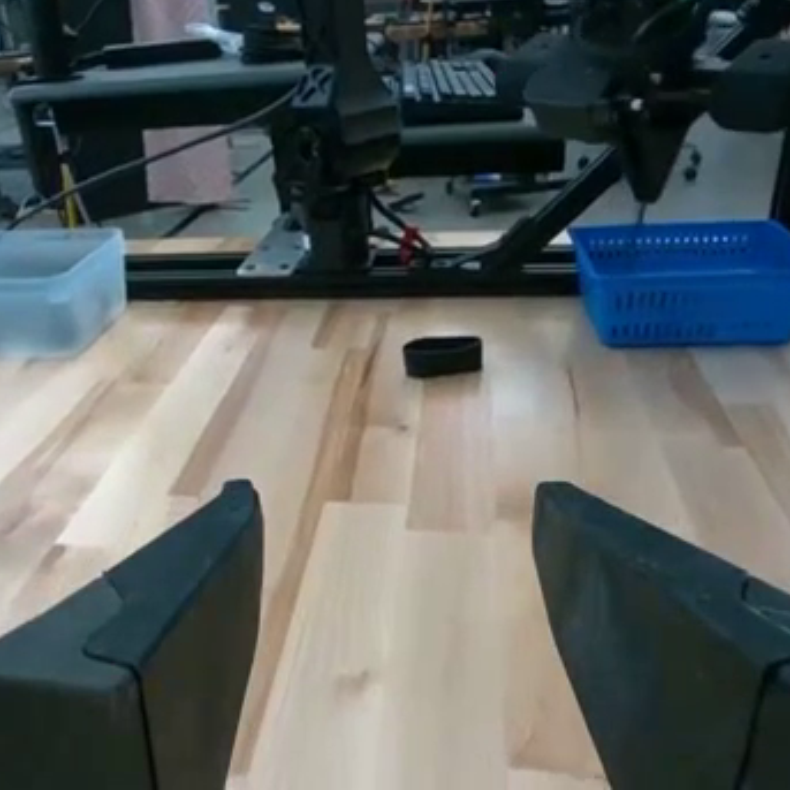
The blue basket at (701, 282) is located 0.44 m from the end effector's fingertips.
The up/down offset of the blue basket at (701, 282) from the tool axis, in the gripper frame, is 0.05 m down.
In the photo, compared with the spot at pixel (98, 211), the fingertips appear lower.
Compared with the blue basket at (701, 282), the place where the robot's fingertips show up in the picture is lower.
